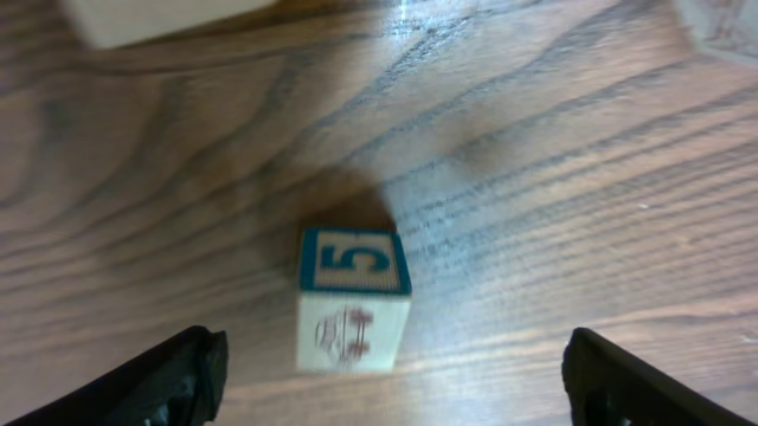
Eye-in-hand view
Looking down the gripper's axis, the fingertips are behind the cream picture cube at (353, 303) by 0.6 cm.
